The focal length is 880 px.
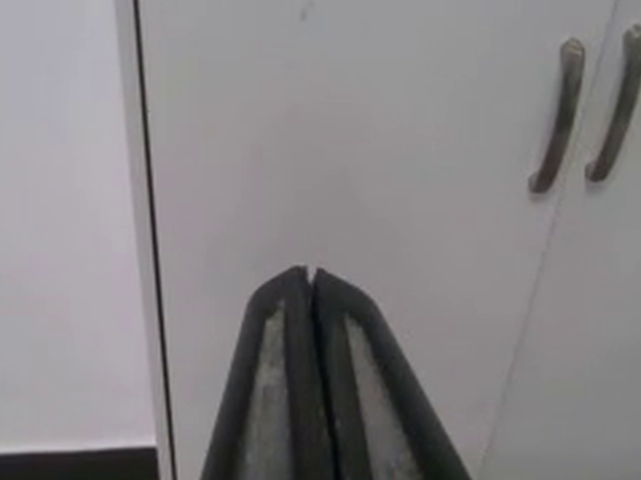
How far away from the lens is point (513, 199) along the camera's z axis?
18.61 inches

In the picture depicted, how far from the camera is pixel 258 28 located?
0.393m

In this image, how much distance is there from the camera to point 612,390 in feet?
1.910

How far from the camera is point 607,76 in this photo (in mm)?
442

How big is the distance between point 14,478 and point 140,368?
206 millimetres

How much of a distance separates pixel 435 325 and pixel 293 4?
21.2cm

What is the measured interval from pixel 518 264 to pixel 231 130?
0.183 m

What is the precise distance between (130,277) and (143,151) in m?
0.373

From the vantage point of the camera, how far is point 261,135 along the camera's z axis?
0.425m

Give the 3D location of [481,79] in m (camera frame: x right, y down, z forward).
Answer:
(0.072, -0.073, 0.427)

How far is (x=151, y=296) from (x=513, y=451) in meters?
0.286

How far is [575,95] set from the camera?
43.2cm

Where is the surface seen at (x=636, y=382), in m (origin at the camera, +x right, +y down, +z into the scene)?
(0.202, 0.093, 0.582)

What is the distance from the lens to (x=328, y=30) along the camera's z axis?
400mm

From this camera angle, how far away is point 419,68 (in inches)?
16.49

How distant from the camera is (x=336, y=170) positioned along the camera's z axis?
1.456 ft

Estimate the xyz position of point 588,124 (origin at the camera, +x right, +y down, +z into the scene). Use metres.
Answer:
(0.130, -0.055, 0.456)

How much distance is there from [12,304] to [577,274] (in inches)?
19.55
